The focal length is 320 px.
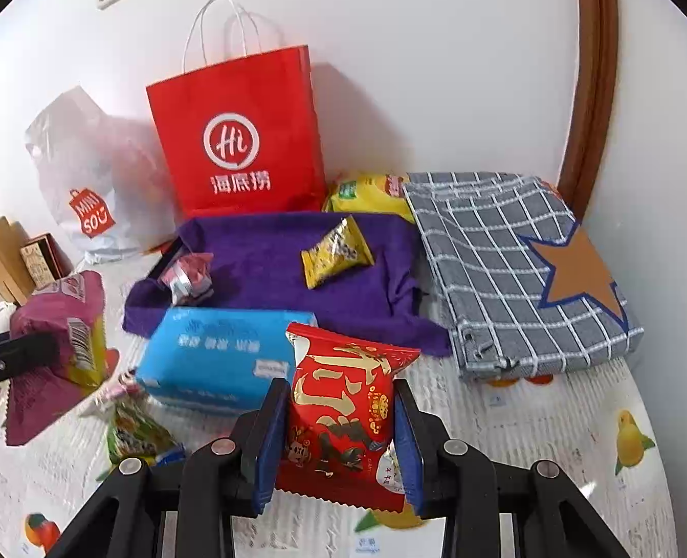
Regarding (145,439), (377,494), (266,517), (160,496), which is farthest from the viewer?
(145,439)

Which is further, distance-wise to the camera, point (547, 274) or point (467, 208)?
point (467, 208)

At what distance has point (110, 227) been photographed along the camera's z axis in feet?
1.363

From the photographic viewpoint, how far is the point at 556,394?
24.4 cm

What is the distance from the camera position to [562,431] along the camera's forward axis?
0.213m

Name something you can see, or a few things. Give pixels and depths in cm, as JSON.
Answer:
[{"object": "checked grey cloth box", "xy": [512, 265], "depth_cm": 35.4}, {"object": "red paper bag", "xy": [240, 132], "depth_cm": 37.6}, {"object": "yellow chip bag", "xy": [369, 194], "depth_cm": 46.4}, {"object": "blue tissue pack", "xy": [215, 358], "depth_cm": 23.2}, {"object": "white plastic bag", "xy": [86, 178], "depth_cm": 34.4}, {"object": "green packet", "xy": [138, 434], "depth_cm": 19.8}]

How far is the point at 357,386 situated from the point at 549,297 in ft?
1.053

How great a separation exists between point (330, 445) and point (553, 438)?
9.57 inches

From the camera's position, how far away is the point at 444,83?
16.42 inches

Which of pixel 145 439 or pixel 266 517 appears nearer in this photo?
pixel 266 517

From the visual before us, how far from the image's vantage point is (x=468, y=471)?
62 millimetres

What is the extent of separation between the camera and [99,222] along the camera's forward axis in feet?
1.334

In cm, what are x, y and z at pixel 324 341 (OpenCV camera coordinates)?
(-0.7, 2.4, 11.7)

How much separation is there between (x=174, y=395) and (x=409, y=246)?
299mm

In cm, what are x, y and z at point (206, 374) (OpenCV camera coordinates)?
(-10.7, 7.3, 22.3)

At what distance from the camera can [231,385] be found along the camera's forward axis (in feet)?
0.709

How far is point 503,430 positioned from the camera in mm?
225

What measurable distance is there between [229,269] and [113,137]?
29.9cm
